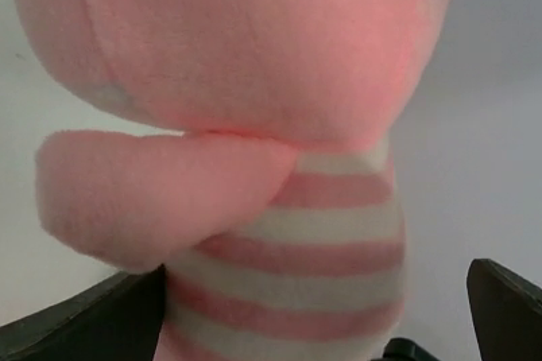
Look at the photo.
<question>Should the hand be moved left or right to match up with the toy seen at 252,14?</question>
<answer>Left, I think.</answer>
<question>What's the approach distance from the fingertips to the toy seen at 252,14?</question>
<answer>Estimated 0.7 cm.</answer>
